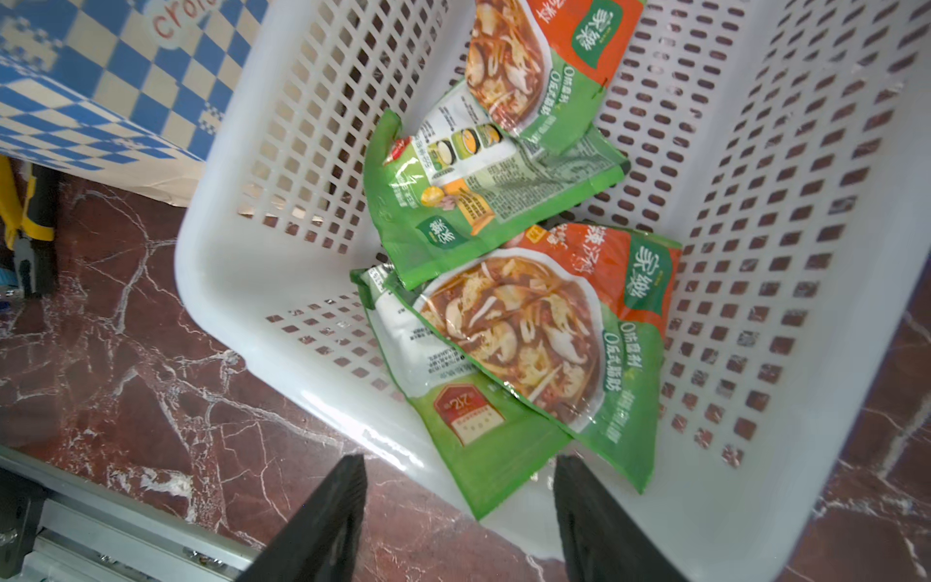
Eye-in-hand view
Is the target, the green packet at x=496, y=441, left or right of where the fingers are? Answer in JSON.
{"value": "right"}
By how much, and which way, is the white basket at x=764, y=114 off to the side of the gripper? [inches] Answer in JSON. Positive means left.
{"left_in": -6.5}
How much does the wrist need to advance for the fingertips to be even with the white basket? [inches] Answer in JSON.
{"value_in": 5.3}
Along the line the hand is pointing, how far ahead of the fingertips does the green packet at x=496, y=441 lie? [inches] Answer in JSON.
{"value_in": 1.2}
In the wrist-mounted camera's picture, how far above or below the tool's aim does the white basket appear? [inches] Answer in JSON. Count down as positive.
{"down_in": -3.4}
